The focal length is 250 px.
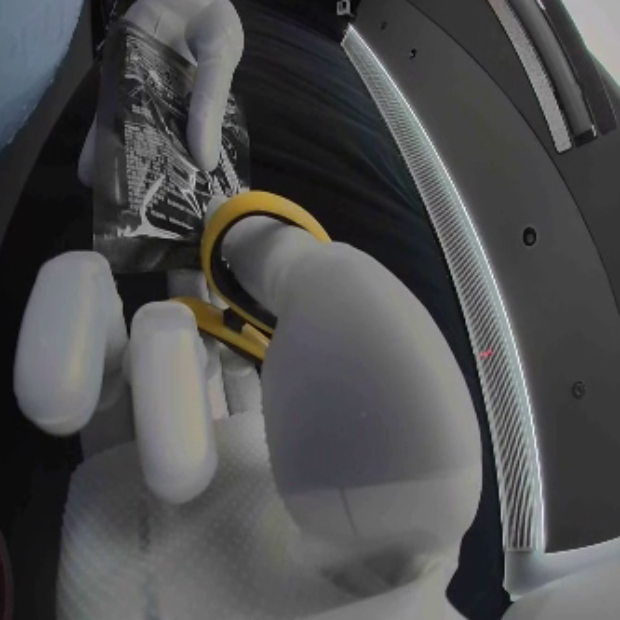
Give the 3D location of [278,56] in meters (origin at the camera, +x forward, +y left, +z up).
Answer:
(1.321, 0.168, 1.346)

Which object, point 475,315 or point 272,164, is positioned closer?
point 272,164

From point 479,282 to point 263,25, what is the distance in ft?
6.91

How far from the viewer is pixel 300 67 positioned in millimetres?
1400

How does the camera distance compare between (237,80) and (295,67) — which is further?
(295,67)

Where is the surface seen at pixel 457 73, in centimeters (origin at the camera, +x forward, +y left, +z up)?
(120.5, -100.7, 119.0)

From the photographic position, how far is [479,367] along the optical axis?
1202 millimetres

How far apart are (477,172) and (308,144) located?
0.99 meters

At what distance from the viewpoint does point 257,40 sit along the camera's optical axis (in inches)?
50.78

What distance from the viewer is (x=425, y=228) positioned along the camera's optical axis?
1.42m

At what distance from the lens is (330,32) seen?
204.9cm

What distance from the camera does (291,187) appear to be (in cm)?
93.5

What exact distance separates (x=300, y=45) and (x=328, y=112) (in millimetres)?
811

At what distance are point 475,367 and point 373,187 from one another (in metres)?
0.96

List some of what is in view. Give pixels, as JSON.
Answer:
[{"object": "crinkled packet", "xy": [161, 161]}, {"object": "scissors", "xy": [252, 218]}]

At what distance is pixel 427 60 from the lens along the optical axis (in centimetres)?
136.7

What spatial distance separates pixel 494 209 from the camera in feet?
3.74

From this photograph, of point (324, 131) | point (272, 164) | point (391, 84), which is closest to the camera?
point (272, 164)
